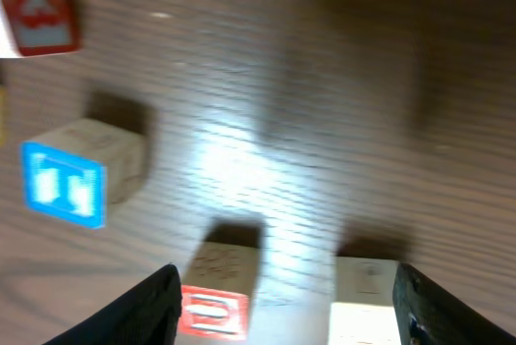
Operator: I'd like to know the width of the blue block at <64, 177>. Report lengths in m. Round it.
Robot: 0.03 meters
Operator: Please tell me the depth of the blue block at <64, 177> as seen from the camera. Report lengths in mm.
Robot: 113 millimeters
